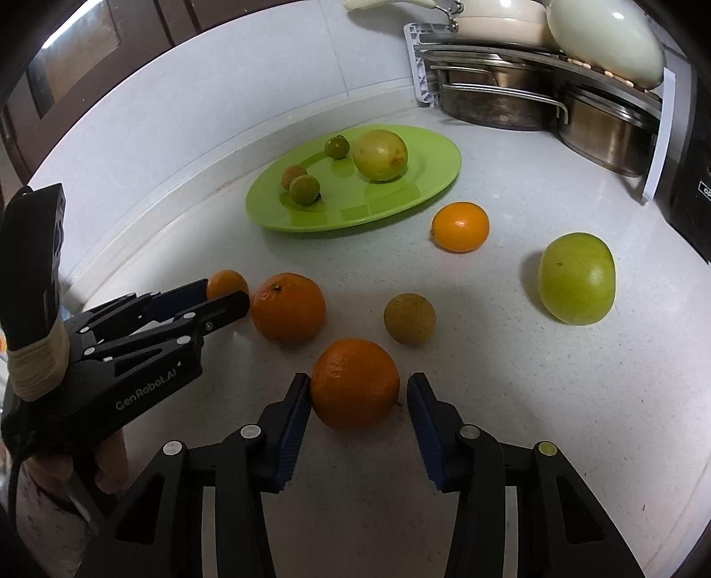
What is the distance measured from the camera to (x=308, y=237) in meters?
0.218

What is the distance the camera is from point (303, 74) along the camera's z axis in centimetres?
29.4

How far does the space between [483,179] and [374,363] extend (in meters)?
0.215

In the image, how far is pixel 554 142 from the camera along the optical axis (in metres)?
0.256

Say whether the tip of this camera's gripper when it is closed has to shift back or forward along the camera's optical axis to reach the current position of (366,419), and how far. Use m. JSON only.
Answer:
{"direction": "back", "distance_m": 0.030}

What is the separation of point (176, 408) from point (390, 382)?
0.153 metres

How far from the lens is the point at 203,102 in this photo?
0.836 ft

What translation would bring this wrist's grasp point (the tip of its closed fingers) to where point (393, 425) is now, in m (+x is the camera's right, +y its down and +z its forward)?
(0.015, 0.020, -0.009)

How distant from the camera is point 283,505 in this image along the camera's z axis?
104 mm

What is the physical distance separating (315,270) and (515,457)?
0.166 m

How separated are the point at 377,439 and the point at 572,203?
25.0 centimetres

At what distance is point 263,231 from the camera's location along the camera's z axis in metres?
0.242

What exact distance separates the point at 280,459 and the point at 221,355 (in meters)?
0.122

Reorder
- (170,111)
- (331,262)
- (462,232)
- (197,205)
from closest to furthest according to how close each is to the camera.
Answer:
(462,232), (331,262), (170,111), (197,205)

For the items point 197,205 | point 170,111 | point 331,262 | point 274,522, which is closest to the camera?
point 274,522

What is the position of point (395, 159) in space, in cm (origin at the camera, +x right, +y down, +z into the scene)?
(3.1, -12.3, 20.7)

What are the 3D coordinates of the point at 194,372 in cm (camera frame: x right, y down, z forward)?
(-7.2, 2.9, 10.1)

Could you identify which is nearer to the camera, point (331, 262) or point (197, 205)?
point (331, 262)

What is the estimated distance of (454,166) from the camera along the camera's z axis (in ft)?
0.676

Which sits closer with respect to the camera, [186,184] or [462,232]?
[462,232]

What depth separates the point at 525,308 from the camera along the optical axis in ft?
0.453

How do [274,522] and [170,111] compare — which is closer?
[274,522]

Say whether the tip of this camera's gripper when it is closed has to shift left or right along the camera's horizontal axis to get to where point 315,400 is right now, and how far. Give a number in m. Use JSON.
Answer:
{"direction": "left", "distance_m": 0.019}

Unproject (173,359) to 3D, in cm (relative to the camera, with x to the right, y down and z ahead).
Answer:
(-7.6, 2.2, 9.2)

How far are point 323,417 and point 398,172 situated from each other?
20.5 centimetres

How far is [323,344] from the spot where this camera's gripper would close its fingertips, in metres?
0.036

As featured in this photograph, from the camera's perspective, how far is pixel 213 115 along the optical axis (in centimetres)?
27.7
